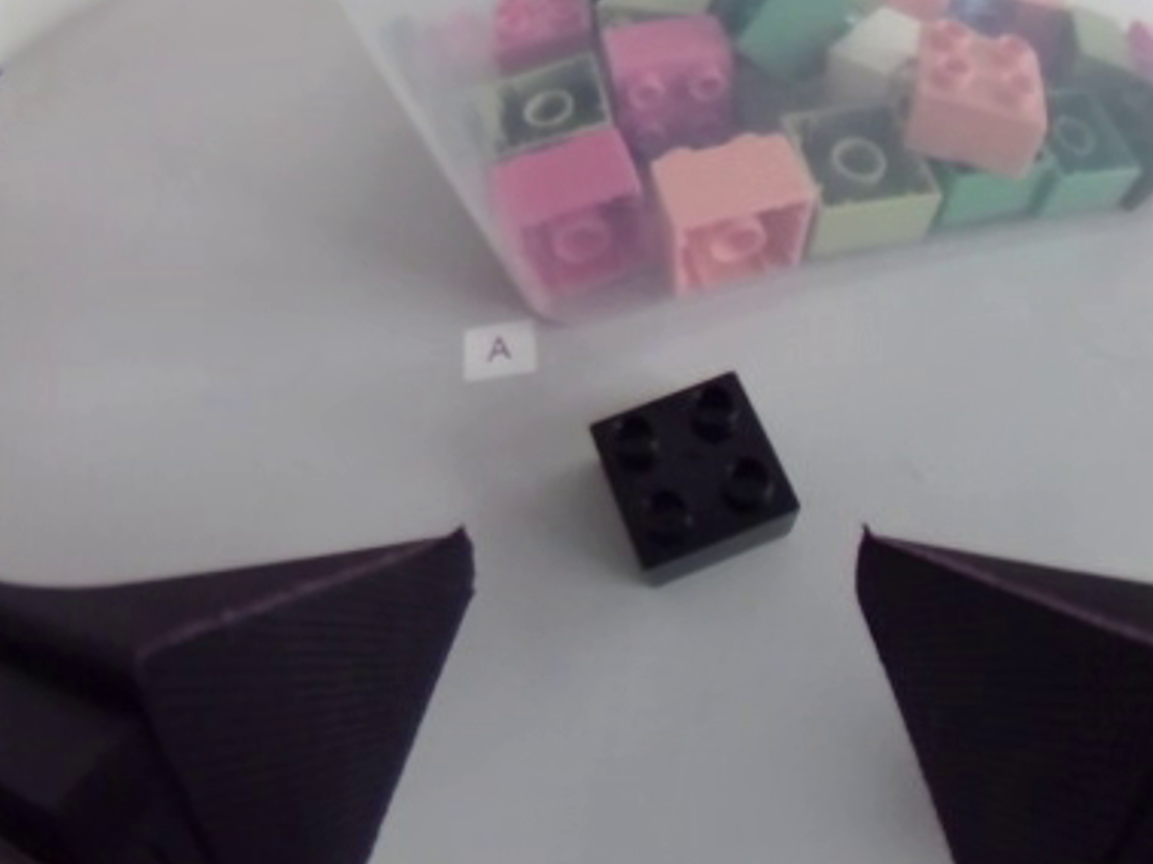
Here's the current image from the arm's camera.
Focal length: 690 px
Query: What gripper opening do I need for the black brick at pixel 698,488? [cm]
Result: 3.2 centimeters.
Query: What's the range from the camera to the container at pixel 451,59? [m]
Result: 0.091 meters.
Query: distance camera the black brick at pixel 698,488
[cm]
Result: 12.7 centimeters.
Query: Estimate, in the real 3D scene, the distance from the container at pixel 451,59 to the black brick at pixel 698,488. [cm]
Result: 8.5 centimeters.
